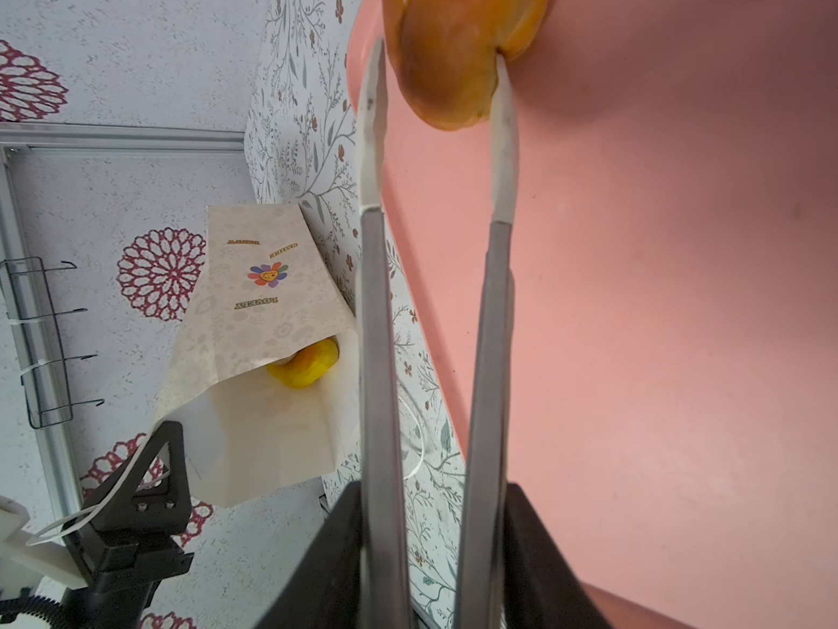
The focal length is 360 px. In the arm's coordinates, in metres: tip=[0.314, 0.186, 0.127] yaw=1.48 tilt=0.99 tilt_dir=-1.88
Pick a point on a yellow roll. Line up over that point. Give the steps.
Yellow roll: at (307, 363)
Where the gripper would land: (641, 381)
Gap right in the picture ≈ -0.359 m
Gap up in the picture ≈ -0.123 m, ignoring height (the point only appears above the landing spot because of the viewpoint)
Picture right, in the arm's axes = (cos(yaw), sin(yaw)) = (cos(1.48), sin(1.48)) = (0.091, 0.996)
Picture up, in the arm's axes = (-sin(yaw), cos(yaw)) = (-0.996, 0.091)
Move = gap right × picture right + gap up × picture up = -0.359 × (0.091, 0.996) + (-0.123) × (-0.996, 0.091) = (0.090, -0.369) m
Target = tip + move = (0.314, 0.186) + (0.090, -0.369) = (0.404, -0.183) m
Distance to move = √(0.090² + (-0.369)²) = 0.380 m
Lined up to begin with (within 0.02 m)? 0.380 ≥ 0.02, so no
